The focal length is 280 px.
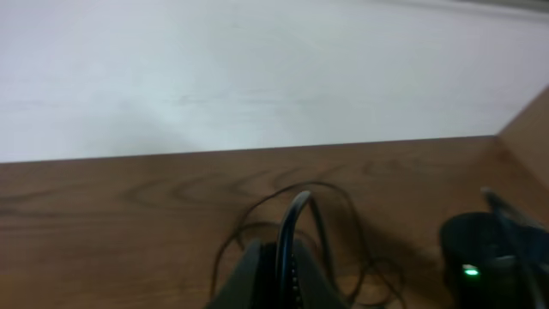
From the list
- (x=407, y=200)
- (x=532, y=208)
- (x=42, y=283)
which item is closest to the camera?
(x=42, y=283)

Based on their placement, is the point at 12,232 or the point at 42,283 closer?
the point at 42,283

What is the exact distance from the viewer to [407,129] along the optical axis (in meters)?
0.76

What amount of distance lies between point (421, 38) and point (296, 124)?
0.30 meters

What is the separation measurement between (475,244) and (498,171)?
0.77m

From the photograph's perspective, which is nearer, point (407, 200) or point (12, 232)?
point (12, 232)

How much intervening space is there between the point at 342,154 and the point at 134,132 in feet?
1.58

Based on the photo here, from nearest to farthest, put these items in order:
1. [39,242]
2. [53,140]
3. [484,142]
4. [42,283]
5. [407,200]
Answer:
[42,283] < [39,242] < [53,140] < [407,200] < [484,142]

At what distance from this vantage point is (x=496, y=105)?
0.78m

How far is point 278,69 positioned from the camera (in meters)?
0.51

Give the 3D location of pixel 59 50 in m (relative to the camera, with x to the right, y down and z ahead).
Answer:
(-0.310, -0.150, 0.393)

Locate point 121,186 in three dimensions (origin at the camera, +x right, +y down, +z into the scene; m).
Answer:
(-0.299, 0.061, 0.533)

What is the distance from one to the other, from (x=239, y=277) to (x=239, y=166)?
56.3 cm

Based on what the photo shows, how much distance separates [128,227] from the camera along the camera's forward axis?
486 mm

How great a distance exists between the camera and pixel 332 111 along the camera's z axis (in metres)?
0.63

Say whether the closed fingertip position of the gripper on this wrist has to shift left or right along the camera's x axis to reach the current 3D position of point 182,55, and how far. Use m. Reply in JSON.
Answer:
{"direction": "left", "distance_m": 0.149}

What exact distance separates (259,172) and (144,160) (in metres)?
0.24

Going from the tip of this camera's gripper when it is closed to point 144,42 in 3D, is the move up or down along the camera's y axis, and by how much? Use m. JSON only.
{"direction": "up", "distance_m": 0.202}

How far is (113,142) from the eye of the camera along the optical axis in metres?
0.55

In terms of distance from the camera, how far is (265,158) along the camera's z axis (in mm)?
654

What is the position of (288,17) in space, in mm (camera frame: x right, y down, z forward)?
(19, -217, 438)

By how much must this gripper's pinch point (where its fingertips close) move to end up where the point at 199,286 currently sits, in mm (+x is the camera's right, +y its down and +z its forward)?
(-123, 178, 351)

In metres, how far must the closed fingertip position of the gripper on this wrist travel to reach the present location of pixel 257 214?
0.47

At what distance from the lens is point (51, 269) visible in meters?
0.42

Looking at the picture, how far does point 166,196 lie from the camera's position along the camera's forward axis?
540 millimetres

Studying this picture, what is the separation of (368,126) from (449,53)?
232mm

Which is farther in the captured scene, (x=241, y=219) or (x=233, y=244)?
(x=241, y=219)
